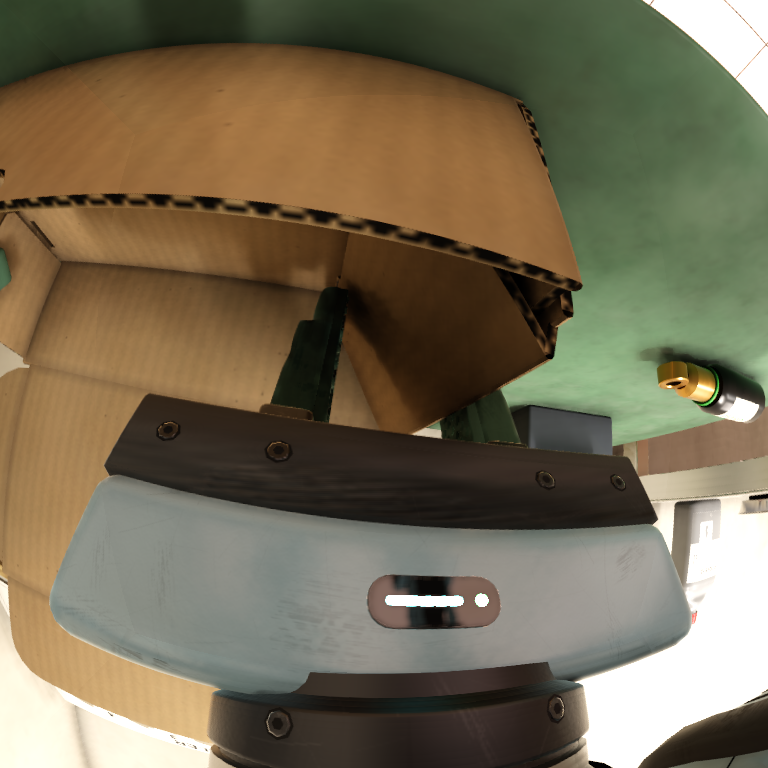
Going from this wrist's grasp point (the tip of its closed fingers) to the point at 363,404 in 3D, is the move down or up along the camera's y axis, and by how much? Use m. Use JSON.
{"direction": "down", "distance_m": 0.038}

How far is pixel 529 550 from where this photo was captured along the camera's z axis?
52 millimetres

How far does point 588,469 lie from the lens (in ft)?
0.231

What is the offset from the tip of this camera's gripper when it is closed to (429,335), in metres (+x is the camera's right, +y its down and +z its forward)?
(0.009, 0.015, -0.057)

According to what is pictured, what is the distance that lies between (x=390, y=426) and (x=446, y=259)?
0.096m

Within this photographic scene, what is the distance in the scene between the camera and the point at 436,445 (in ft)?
0.223

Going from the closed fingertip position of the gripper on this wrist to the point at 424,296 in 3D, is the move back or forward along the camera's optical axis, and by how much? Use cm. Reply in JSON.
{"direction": "back", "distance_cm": 6.2}

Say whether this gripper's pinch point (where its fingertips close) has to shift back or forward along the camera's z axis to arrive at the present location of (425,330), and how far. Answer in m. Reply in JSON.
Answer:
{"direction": "back", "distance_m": 0.056}

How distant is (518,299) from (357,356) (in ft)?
0.370

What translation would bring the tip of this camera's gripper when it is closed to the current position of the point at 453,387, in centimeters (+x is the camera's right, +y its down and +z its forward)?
(1.5, 2.8, -5.9)

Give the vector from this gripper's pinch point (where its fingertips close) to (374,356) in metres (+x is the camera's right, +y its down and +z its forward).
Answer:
(-0.006, 0.017, -0.007)

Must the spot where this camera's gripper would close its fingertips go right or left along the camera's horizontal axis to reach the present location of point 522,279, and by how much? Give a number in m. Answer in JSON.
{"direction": "right", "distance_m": 0.024}

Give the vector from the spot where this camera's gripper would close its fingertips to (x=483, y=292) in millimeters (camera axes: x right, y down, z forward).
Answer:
(16, 10, -84)

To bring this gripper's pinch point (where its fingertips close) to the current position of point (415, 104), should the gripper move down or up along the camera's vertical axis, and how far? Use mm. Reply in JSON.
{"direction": "up", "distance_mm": 29}

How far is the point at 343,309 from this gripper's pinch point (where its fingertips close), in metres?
0.028

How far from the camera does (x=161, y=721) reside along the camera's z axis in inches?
4.46

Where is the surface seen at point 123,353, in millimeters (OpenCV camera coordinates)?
(-140, -16, 163)

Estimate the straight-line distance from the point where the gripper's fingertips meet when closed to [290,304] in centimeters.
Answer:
6.6

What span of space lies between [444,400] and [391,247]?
0.044m

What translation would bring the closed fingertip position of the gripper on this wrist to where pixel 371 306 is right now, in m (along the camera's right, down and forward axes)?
(-0.007, 0.000, -0.024)
